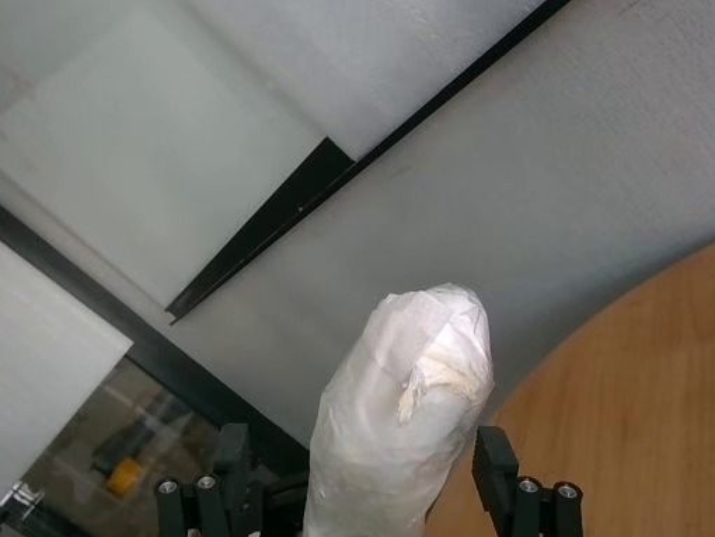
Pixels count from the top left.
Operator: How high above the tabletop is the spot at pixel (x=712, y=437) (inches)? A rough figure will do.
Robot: Its height is 0 inches.
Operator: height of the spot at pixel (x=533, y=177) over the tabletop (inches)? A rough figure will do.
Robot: It's 5 inches up.
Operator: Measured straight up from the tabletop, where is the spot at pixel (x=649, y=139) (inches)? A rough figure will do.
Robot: It's 4 inches up.
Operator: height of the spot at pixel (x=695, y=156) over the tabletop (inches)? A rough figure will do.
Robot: It's 3 inches up.
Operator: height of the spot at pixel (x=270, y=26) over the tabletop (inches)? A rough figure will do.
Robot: Its height is 16 inches.
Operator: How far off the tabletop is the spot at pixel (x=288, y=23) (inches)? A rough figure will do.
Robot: It's 16 inches up.
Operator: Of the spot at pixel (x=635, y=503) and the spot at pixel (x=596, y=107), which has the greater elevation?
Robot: The spot at pixel (x=596, y=107) is higher.
